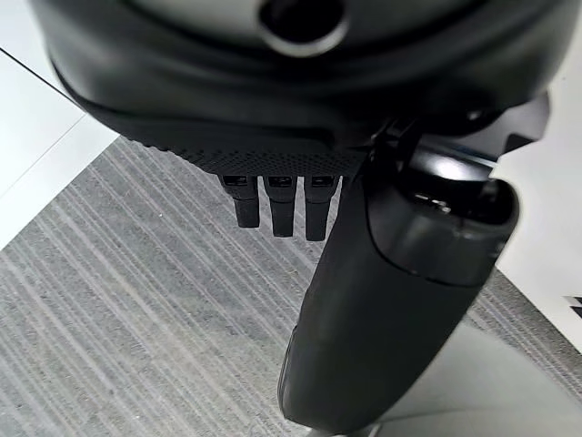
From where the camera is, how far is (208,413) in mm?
527

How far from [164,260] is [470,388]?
57.2 cm

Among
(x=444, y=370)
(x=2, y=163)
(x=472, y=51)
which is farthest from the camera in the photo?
(x=2, y=163)

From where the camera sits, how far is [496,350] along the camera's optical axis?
0.358 ft

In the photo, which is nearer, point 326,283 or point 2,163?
point 326,283

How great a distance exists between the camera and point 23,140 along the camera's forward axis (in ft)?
1.584

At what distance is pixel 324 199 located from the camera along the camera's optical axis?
0.439 feet

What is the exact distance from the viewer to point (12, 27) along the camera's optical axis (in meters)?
0.352

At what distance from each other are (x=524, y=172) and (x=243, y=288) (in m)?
0.480

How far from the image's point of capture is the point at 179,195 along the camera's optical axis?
1.885 ft

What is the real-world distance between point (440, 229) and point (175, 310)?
0.590m

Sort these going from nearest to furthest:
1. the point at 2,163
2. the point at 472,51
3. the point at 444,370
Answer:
the point at 472,51 → the point at 444,370 → the point at 2,163

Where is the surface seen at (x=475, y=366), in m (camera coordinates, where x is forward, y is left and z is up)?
(0.100, -0.061, -0.050)

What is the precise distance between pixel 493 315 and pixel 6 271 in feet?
3.217

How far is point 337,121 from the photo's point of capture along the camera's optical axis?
0.194ft

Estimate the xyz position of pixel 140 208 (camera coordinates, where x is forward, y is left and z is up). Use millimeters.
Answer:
(572, 341, 41)

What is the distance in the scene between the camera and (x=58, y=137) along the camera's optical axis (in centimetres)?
52.2

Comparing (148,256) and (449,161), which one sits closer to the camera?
(449,161)

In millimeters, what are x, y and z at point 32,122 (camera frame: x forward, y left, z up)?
(468, 469, 182)

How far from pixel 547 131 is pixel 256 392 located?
22.98 inches

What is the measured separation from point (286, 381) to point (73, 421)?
71.7 cm

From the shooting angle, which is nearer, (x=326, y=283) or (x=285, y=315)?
(x=326, y=283)

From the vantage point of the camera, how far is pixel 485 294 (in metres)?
0.546
